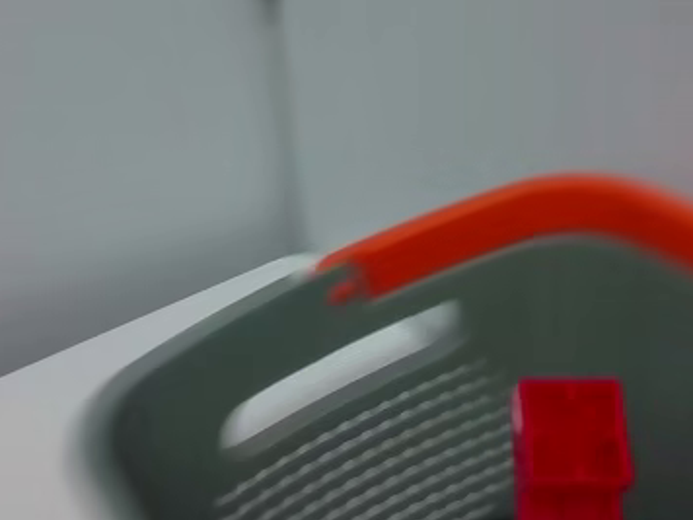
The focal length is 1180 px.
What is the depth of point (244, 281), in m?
0.790
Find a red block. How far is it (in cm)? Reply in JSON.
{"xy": [569, 466], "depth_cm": 31.7}
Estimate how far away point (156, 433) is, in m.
0.424
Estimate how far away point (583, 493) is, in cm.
31.3
